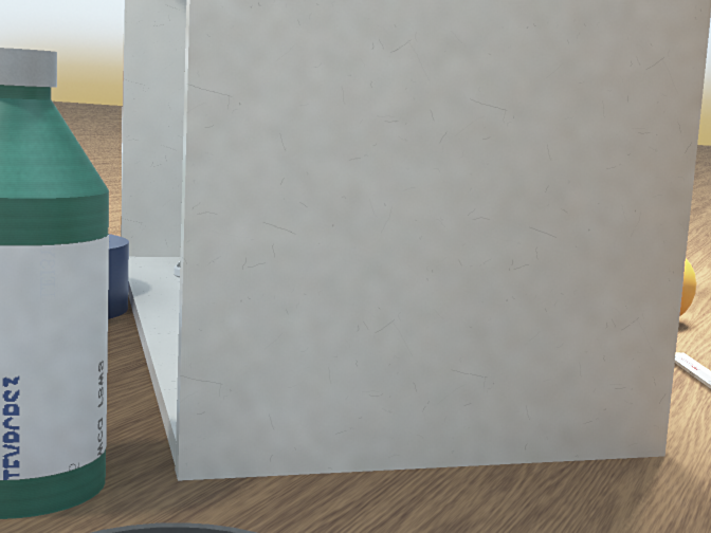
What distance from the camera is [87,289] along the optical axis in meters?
0.390

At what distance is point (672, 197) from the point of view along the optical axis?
1.532 feet

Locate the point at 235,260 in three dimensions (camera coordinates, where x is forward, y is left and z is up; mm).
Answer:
(421, 48, 2)

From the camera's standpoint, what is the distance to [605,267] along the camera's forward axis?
464mm

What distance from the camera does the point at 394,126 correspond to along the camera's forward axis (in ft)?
1.404

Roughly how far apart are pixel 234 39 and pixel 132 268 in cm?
46.5

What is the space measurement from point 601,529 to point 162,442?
0.644 feet

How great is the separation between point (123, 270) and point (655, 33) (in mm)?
408

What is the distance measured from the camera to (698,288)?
95.3cm

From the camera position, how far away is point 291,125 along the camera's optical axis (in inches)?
16.42

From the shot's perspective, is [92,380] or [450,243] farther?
[450,243]

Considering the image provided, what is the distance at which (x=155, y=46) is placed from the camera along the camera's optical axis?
87.1 centimetres

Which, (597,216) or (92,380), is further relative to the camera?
(597,216)

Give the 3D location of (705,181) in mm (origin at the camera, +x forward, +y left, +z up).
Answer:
(2369, -791, 193)

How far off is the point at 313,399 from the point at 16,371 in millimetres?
122

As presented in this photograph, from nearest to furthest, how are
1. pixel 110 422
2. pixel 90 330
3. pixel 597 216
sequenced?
pixel 90 330 → pixel 597 216 → pixel 110 422

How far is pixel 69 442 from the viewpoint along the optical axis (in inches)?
15.46

